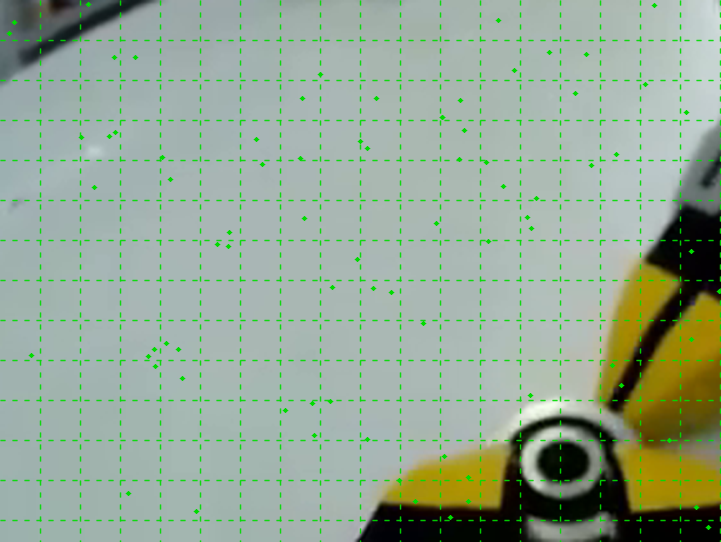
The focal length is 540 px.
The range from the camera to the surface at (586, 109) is 275 millimeters.
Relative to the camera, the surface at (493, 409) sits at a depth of 158 millimeters.
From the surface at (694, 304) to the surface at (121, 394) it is 203 millimeters.
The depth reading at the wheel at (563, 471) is 119 millimeters.
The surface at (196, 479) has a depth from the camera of 167 millimeters.
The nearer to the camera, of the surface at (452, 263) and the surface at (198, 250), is the surface at (452, 263).
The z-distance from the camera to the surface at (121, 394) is 201 millimeters.
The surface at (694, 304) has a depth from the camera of 118 millimeters.
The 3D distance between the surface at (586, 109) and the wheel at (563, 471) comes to 223 millimeters.
